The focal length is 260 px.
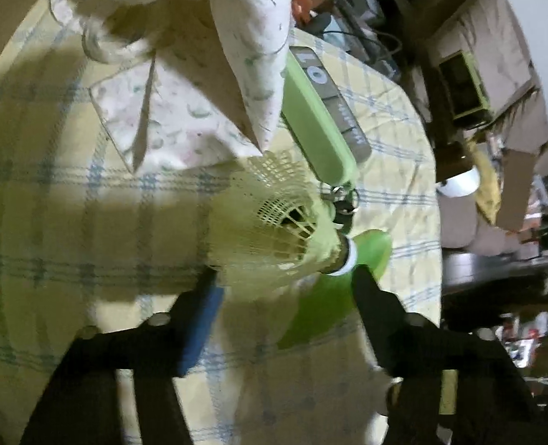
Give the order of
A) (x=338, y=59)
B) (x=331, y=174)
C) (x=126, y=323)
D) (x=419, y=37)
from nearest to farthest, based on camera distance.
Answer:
1. (x=126, y=323)
2. (x=331, y=174)
3. (x=338, y=59)
4. (x=419, y=37)

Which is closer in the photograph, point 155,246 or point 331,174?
point 155,246

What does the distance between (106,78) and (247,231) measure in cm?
12.1

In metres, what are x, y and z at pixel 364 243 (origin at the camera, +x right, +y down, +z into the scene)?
(0.062, 0.016, 0.172)

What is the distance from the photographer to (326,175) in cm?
15.8

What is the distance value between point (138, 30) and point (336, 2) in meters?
0.550

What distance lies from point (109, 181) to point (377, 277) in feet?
0.583

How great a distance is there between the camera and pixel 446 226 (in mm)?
644

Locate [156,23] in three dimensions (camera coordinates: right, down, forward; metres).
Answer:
(-0.070, -0.111, 0.103)

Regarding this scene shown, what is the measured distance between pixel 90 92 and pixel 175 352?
5.33 inches

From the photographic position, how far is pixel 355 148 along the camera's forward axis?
157mm

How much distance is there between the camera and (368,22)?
0.532 meters

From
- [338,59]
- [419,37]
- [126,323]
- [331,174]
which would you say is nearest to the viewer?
[126,323]

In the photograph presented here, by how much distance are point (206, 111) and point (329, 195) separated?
9.2 centimetres

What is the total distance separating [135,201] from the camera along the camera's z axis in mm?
112

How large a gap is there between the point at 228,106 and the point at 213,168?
37 mm

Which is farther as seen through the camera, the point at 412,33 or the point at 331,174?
the point at 412,33

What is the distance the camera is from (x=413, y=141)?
23.4 cm

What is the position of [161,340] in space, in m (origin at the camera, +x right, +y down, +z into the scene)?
(-0.035, 0.037, 0.069)

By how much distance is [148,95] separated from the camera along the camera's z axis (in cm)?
11.7

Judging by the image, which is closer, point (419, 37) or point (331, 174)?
point (331, 174)

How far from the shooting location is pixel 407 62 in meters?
0.524

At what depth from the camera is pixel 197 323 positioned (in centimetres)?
7.7
